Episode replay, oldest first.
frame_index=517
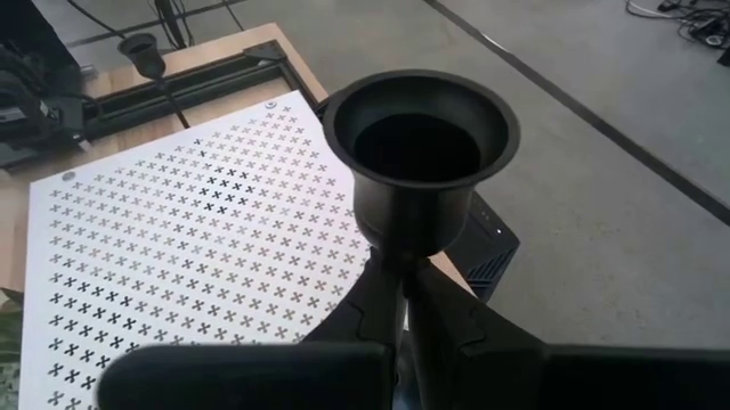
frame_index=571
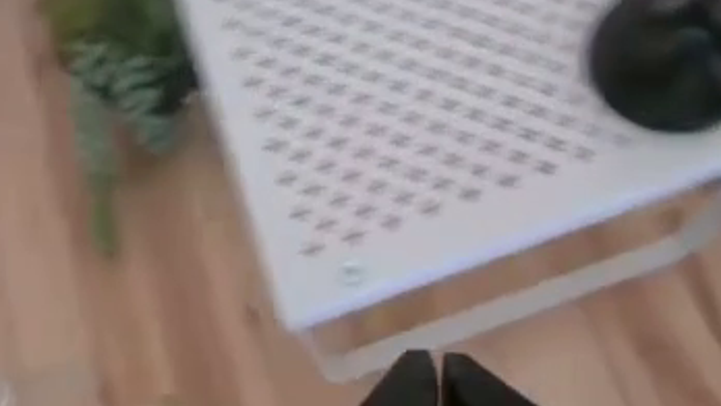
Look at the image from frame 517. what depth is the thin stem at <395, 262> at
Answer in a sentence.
That's 9.5 centimeters.
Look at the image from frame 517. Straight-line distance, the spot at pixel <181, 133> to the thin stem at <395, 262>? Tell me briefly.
Straight line: 28.4 centimeters.
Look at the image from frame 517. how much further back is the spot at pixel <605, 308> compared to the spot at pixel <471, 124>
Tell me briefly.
Approximately 102.5 centimeters.
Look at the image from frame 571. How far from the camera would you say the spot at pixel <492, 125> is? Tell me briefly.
About 27.4 centimeters from the camera.
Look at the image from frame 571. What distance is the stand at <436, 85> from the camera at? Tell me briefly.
Estimated at 28.4 centimeters.
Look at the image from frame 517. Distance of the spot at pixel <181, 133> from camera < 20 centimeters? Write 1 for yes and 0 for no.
0
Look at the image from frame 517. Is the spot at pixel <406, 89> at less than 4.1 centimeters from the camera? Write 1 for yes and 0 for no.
0
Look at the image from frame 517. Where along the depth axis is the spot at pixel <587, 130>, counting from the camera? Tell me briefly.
Somewhere near 155.1 centimeters.
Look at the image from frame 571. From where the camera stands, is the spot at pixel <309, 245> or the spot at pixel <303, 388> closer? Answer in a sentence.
It's the spot at pixel <309, 245>.
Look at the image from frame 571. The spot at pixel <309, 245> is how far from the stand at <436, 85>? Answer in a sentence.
That's roughly 8.6 centimeters.
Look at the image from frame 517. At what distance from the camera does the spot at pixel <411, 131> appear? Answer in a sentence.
It's about 10.0 centimeters away.
